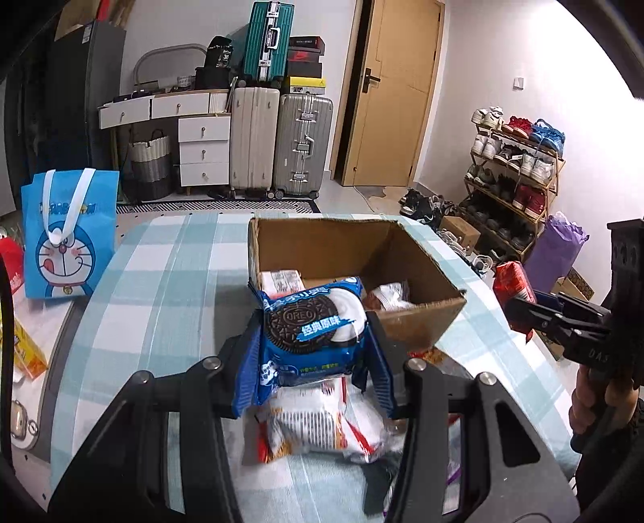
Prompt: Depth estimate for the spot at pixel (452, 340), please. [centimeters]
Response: The depth is 32.9 centimeters.

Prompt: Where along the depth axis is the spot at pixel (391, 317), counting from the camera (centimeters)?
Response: Roughly 23.6 centimeters from the viewpoint.

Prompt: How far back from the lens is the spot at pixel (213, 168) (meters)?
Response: Around 1.879 meters.

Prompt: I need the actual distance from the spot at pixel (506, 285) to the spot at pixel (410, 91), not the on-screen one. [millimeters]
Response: Looks like 3100 millimeters.

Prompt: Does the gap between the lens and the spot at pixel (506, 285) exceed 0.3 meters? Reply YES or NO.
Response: NO

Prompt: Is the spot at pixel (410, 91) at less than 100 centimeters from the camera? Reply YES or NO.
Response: NO

